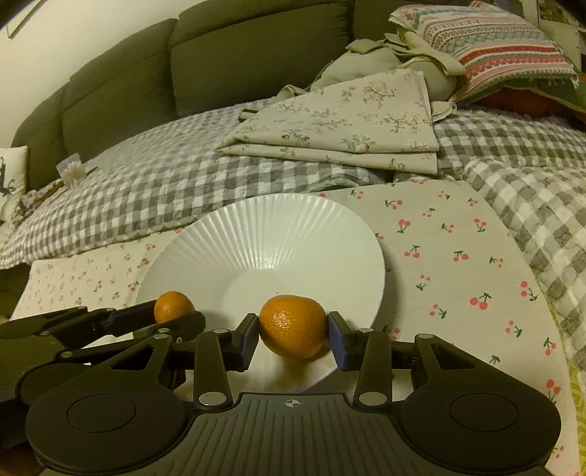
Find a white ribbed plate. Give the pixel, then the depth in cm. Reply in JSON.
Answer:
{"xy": [264, 227], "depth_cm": 27.3}

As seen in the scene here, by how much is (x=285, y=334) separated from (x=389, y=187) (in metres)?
0.218

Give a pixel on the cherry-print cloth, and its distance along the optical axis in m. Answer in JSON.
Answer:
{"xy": [458, 264], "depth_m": 0.196}

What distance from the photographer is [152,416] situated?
46 mm

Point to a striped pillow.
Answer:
(505, 48)

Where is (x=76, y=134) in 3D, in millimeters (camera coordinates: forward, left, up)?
(762, 874, 477)

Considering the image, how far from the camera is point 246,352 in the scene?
100 millimetres

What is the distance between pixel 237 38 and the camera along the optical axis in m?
0.607

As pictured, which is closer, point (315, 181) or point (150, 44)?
point (315, 181)

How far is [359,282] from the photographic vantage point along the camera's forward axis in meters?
0.191

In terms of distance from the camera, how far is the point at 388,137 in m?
0.310

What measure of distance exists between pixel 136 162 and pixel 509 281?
22.65 inches

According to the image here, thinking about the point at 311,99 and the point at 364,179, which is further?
the point at 311,99

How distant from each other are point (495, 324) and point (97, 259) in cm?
50.1

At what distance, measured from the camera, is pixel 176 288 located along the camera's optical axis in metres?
0.238

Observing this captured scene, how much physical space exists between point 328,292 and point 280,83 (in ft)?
2.167

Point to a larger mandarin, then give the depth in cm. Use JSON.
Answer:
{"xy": [293, 326], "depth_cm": 12.4}

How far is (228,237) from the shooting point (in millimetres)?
274

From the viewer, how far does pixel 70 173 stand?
500mm

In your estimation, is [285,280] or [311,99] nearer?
[285,280]

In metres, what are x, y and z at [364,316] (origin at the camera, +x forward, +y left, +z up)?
(0.164, -0.044, -0.040)
